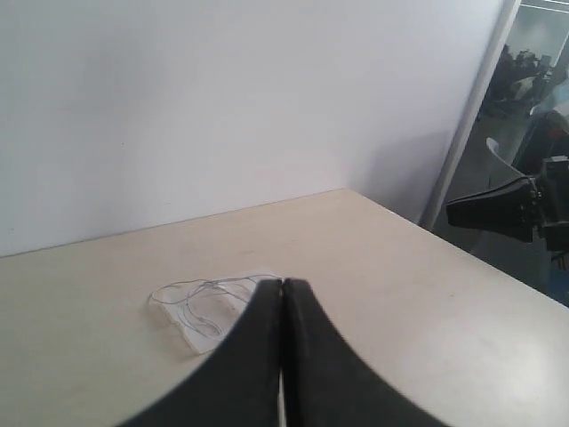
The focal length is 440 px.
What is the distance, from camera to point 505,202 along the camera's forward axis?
38.2 centimetres

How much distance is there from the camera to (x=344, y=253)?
85.1cm

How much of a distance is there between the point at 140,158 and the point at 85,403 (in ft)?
1.24

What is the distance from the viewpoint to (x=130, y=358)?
0.52 m

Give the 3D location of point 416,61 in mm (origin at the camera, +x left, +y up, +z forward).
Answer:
(-339, 335, 1119)

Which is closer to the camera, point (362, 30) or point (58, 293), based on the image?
point (58, 293)

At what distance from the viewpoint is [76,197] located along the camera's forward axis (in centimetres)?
67.5

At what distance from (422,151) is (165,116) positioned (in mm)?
897

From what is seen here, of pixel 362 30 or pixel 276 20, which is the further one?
pixel 362 30

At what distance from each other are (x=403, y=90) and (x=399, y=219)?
34.0cm

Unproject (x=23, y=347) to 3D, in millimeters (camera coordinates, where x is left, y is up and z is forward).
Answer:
(296, -175, 503)

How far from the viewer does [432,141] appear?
1.37 metres

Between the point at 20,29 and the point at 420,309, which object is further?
the point at 420,309

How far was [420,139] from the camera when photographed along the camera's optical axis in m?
1.32

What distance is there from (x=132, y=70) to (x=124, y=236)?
280 millimetres

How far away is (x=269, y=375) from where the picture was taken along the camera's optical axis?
0.238 ft

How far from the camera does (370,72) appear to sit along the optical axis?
101.2 cm

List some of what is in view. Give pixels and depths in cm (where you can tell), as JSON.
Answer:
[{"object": "clear case", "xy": [188, 338]}, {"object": "white post", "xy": [467, 116], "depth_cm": 141.7}]
